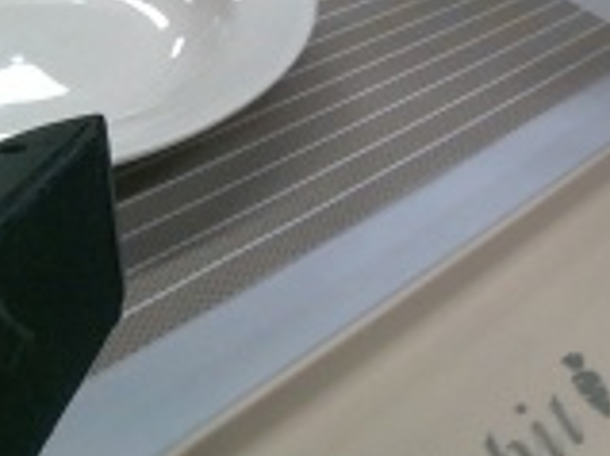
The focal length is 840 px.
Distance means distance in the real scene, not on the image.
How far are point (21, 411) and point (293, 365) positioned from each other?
131 millimetres

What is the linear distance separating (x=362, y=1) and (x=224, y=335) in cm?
19.1

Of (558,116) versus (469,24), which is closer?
(558,116)

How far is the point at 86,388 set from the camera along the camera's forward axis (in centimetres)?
21.9

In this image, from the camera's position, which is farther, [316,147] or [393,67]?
[393,67]

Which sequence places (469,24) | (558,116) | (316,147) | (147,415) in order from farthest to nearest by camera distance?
(469,24), (558,116), (316,147), (147,415)

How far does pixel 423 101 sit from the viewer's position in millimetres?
313

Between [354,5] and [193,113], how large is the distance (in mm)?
143

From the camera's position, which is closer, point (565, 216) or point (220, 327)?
point (220, 327)

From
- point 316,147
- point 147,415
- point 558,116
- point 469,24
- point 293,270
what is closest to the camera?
point 147,415

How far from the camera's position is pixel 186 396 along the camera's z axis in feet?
0.718

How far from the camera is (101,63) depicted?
1.015 ft

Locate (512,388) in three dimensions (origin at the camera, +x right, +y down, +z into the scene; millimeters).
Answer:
(54, 42, 218)

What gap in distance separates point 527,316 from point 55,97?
0.173 meters

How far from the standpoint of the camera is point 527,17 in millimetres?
364

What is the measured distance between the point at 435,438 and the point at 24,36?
8.51 inches

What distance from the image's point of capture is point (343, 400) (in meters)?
0.214

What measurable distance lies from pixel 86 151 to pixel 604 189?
0.222 meters

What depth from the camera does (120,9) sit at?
13.20 inches

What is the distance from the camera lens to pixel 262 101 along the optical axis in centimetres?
30.8

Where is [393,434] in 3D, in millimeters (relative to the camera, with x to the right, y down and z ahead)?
(22, 50, 208)

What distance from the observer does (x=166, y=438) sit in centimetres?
21.0

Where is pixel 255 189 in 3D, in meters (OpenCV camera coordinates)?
(-0.015, -0.013, 0.274)
